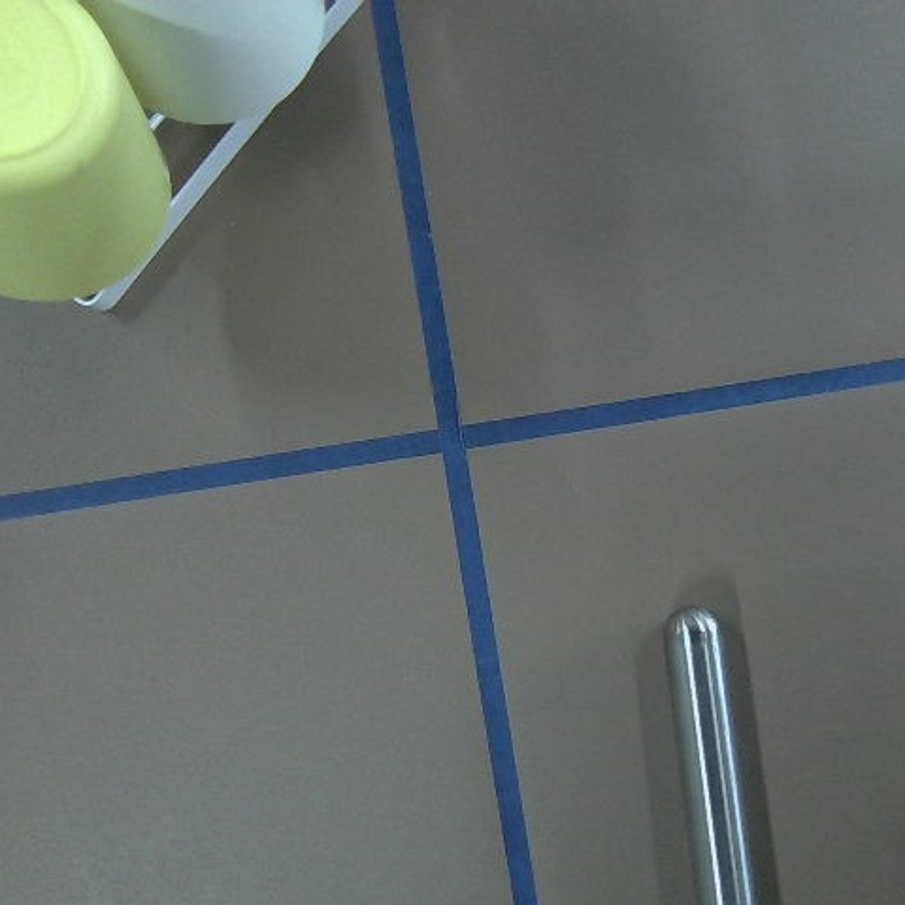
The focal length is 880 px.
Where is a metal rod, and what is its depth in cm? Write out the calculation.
Location: (691, 632)
Endpoints: (682, 761), (736, 754)
Span in the image = √((736 - 682)² + (761 - 754)²) = 54 px
Real span ≈ 2.2 cm
Distance = focal length · real span / span in the image = 880 · 2.2 / 54 = 35.9 cm
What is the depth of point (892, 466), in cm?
37.3
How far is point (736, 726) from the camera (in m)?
0.370
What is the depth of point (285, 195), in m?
0.355
